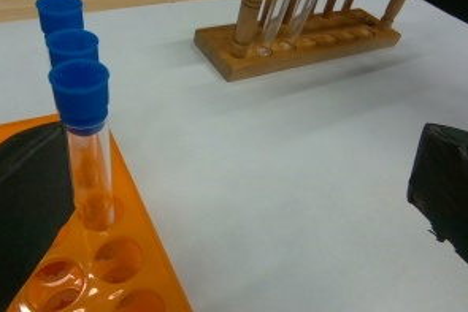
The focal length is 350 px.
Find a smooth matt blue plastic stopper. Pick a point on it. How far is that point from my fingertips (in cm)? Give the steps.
Where the fingertips would meet: pixel (237, 145), depth ~ 11.4 cm
Smooth matt blue plastic stopper: pixel (59, 7), depth ~ 12.6 cm
Forward = object depth - fingertip depth = 12.6 - 11.4 = 1.2 cm
Right of the fingertips ~ -6.4 cm
Down from the fingertips ~ -5.0 cm
Total distance = sqrt(forward**2 + right**2 + down**2) = sqrt(1.2**2 + (-6.4)**2 + (-5.0)**2) = 8.2 cm
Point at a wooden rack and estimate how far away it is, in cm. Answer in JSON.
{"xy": [345, 30], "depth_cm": 38.3}
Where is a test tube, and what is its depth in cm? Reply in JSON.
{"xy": [78, 78], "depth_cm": 10.3}
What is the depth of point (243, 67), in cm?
30.0
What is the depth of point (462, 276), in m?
0.203
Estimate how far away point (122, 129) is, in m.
0.245
